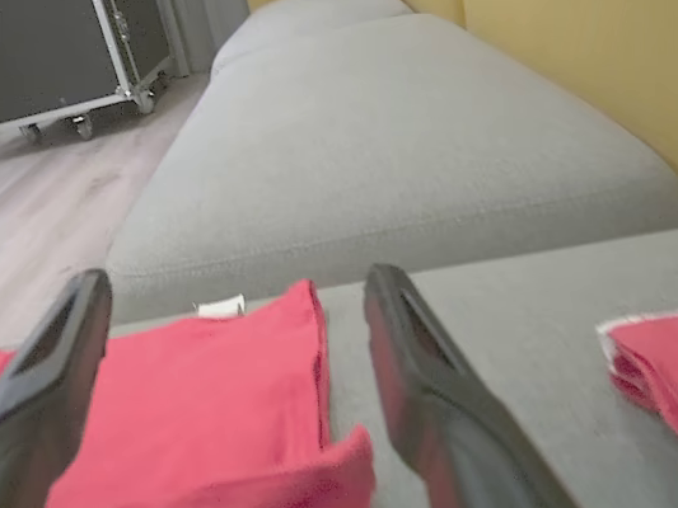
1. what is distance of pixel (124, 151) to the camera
227.0 centimeters.
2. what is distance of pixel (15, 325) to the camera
122.6 centimeters.
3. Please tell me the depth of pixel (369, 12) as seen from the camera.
169.9 centimeters.
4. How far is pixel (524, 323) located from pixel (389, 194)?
26.6 centimeters.
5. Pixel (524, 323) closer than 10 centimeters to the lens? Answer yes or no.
No.
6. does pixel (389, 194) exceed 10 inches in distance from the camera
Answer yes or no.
Yes.
